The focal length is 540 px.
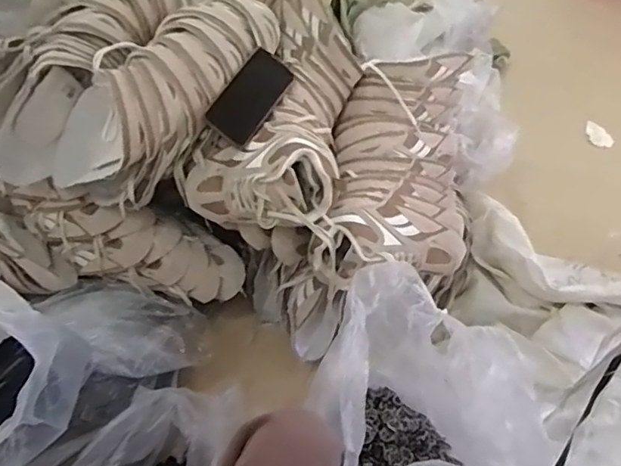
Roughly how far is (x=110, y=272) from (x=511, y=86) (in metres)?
1.204

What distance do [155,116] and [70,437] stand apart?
1.596 ft

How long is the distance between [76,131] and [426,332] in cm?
65.3

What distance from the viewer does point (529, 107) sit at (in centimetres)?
150.2

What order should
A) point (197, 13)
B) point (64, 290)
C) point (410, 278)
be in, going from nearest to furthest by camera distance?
point (410, 278), point (197, 13), point (64, 290)

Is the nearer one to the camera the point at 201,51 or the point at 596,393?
the point at 201,51

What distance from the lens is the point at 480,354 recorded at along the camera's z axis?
674 millimetres

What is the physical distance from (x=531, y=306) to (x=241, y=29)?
70.9cm

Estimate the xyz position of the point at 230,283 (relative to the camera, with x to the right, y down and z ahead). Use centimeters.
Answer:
(-15.1, 9.6, 102.2)

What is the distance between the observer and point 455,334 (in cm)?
72.1

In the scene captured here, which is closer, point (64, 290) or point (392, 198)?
point (392, 198)

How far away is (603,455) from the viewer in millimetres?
896

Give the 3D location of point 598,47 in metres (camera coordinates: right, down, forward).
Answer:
(0.939, -0.601, 1.805)

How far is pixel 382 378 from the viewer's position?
2.473 ft

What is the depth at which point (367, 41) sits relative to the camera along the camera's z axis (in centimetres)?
149.8

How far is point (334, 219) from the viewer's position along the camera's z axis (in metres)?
0.808

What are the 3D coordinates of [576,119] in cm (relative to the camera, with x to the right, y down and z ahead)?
(72.2, -30.5, 148.9)

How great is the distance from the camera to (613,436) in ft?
2.987

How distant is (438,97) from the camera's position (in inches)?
39.91

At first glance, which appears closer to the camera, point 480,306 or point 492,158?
point 480,306

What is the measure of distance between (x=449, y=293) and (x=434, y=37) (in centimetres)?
76.3

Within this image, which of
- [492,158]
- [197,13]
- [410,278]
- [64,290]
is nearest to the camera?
[410,278]

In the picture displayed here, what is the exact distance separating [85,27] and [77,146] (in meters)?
0.189
